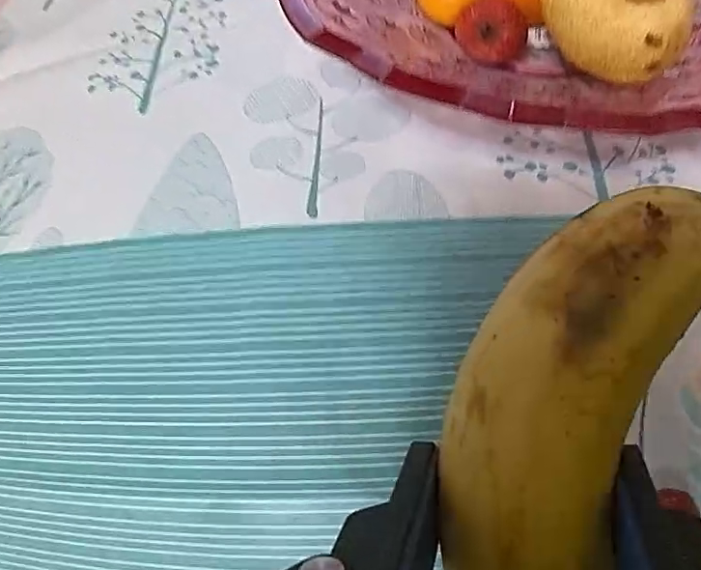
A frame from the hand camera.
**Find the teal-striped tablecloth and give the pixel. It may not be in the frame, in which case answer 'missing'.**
133,393

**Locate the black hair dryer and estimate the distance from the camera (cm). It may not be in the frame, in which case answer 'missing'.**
missing

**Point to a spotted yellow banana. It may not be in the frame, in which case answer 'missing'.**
568,461

